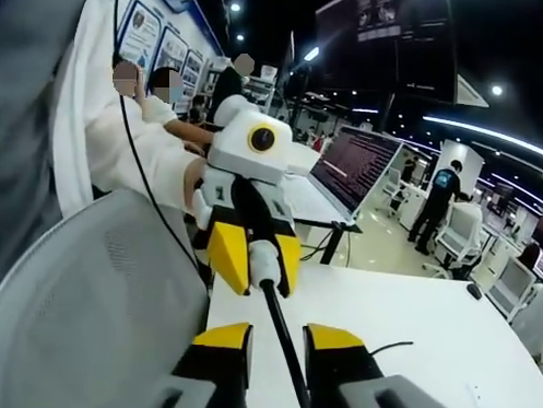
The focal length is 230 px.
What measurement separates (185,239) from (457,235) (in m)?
2.703

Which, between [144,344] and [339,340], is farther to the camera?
[144,344]

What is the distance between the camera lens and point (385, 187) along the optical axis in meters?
4.125

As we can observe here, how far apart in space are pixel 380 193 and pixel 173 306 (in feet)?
15.365

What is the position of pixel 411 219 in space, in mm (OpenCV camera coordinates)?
(2392, 220, 3425)

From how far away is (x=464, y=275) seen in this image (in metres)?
1.977

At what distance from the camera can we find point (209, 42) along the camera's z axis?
2.930m

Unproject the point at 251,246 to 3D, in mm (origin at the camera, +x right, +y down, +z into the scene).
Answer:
(-13, 27, 146)

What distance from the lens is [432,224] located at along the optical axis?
2.733 metres

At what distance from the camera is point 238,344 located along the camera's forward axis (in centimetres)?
8.2

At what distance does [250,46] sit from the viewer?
11.451ft

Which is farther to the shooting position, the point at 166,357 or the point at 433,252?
the point at 433,252

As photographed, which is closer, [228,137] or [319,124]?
[228,137]

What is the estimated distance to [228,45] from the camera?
351.0 centimetres

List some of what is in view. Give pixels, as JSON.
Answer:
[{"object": "cable", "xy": [284, 338]}]

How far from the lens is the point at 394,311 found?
485 mm

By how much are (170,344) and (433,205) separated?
11.548 ft

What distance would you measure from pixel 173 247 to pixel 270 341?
0.739ft
